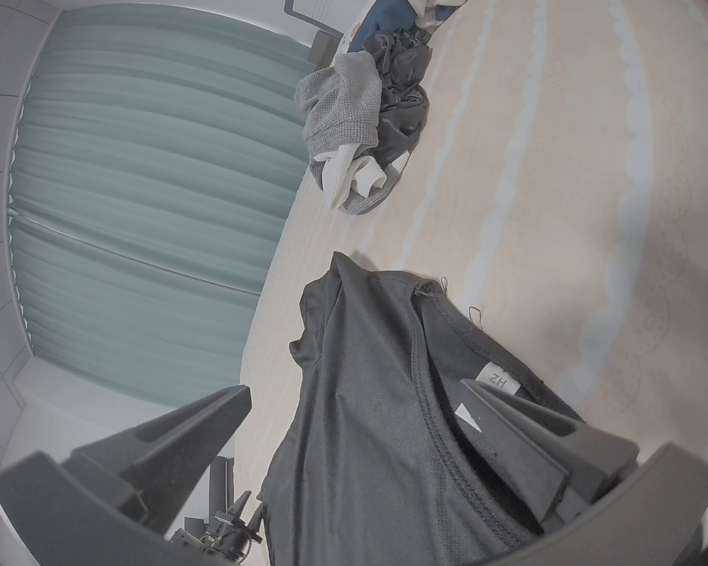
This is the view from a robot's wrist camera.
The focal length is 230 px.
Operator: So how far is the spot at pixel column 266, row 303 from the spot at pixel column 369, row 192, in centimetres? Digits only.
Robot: 79.5
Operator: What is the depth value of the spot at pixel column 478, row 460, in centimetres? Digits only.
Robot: 8.9
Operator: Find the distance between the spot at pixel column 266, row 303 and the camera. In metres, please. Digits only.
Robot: 0.922
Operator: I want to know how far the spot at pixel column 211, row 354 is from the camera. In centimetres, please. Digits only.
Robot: 170.3
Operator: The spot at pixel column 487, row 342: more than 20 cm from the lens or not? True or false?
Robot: False.
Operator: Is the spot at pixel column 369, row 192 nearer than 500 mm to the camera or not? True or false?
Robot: True.
